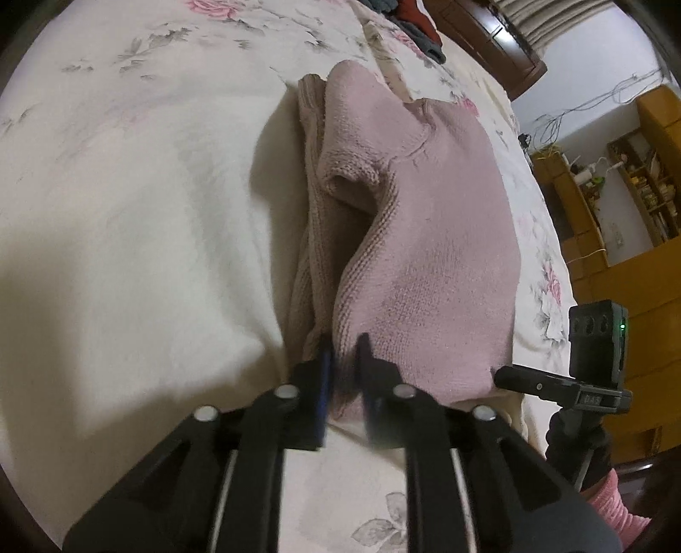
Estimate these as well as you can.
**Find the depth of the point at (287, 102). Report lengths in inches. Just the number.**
6.8

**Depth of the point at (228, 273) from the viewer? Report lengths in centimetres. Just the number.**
10.9

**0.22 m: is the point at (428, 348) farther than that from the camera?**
No

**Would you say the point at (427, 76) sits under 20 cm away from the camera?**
No

